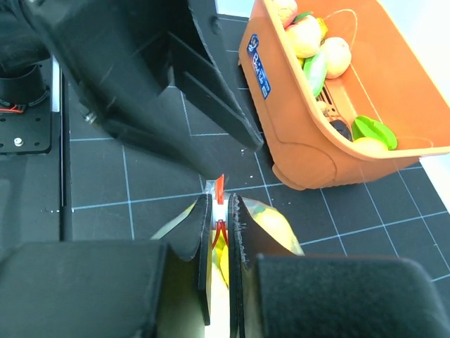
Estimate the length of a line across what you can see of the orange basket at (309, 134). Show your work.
Real span ≈ 29.0 cm
Edge pixels: (256, 108), (416, 58)
Apparent span = √((416 − 256)² + (108 − 58)²) = 168 px
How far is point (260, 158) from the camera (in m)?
0.483
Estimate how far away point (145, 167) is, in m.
0.410
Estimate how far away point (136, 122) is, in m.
0.152
